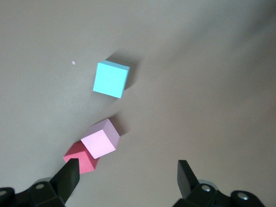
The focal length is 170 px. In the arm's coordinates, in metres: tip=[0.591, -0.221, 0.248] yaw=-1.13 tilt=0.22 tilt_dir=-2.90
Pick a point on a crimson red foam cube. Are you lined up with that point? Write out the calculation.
Crimson red foam cube: at (82, 159)
Going straight down, the gripper lands at: (139, 99)
Error right in the image ≈ -0.139 m
Error up in the image ≈ -0.136 m
Image right, in the arm's axes = (cos(yaw), sin(yaw)) = (cos(-1.13), sin(-1.13)) = (0.427, -0.904)
Image up, in the arm's axes = (-sin(yaw), cos(yaw)) = (0.904, 0.427)
Move = error right × image right + error up × image up = -0.139 × (0.427, -0.904) + (-0.136) × (0.904, 0.427) = (-0.182, 0.068) m
Goal = tip + move = (0.591, -0.221) + (-0.182, 0.068) = (0.409, -0.153) m
Length of the move = √((-0.182)² + 0.068²) = 0.194 m
Lined up (within 0.02 m)? 0.194 ≥ 0.02, so no
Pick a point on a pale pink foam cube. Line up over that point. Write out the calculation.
Pale pink foam cube: at (101, 139)
Going straight down, the gripper lands at: (139, 99)
Error right in the image ≈ -0.085 m
Error up in the image ≈ -0.077 m
Image right, in the arm's axes = (cos(yaw), sin(yaw)) = (cos(-1.13), sin(-1.13)) = (0.427, -0.904)
Image up, in the arm's axes = (-sin(yaw), cos(yaw)) = (0.904, 0.427)
Move = error right × image right + error up × image up = -0.085 × (0.427, -0.904) + (-0.077) × (0.904, 0.427) = (-0.106, 0.044) m
Goal = tip + move = (0.591, -0.221) + (-0.106, 0.044) = (0.485, -0.177) m
Length of the move = √((-0.106)² + 0.044²) = 0.115 m
Lined up already (within 0.02 m)? 0.115 ≥ 0.02, so no
